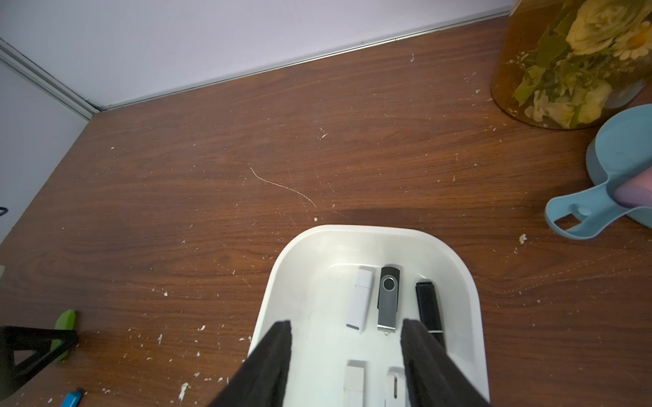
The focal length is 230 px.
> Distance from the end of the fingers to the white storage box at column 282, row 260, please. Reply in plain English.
The Euclidean distance from the gripper fingertips to the white storage box at column 282, row 260 is 127 millimetres.
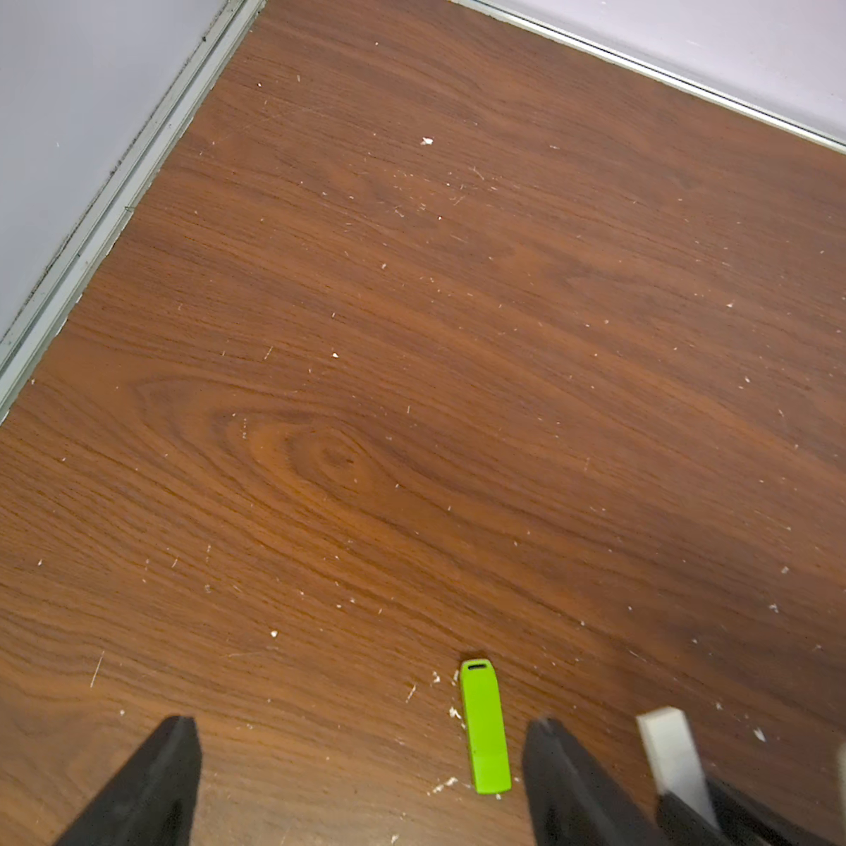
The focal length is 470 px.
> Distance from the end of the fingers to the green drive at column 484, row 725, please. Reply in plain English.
The Euclidean distance from the gripper fingertips to the green drive at column 484, row 725 is 177 millimetres.
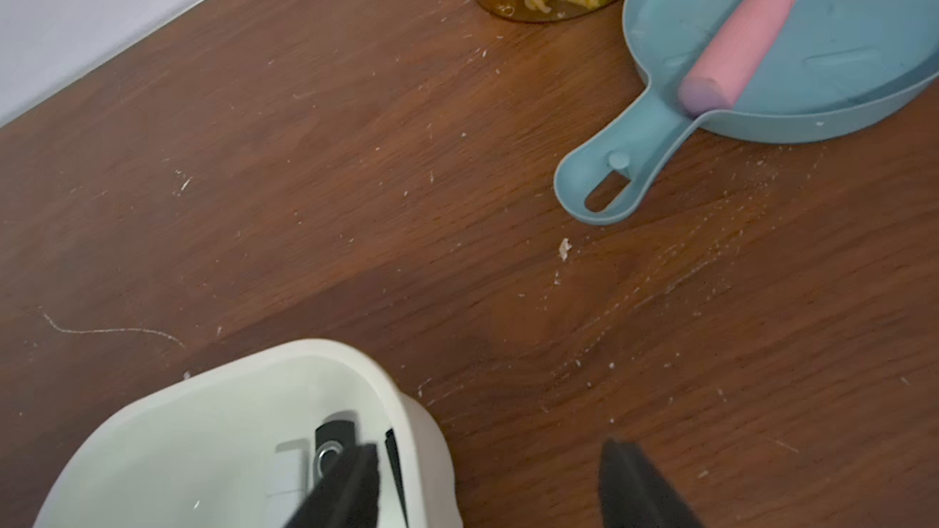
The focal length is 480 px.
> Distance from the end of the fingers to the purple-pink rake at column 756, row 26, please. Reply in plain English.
The Euclidean distance from the gripper fingertips to the purple-pink rake at column 756, row 26 is 233 millimetres.
